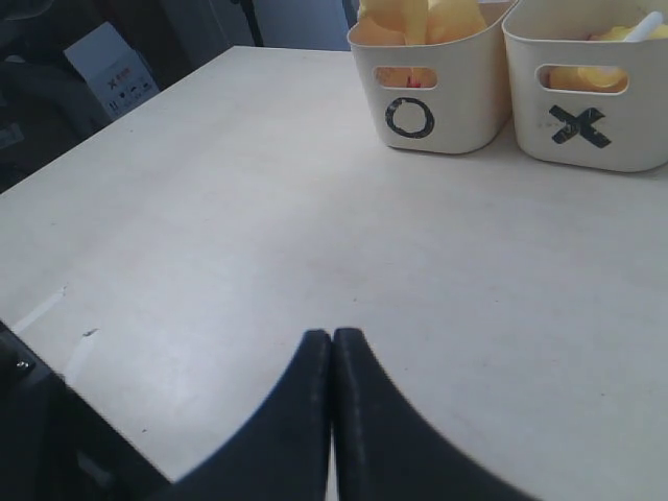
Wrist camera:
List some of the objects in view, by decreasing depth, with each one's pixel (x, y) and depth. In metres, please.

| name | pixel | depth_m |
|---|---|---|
| white plastic bin | [470, 103] | 0.558 |
| yellow toy | [612, 79] | 0.482 |
| white plastic bin | [624, 132] | 0.479 |
| white marker | [653, 20] | 0.403 |

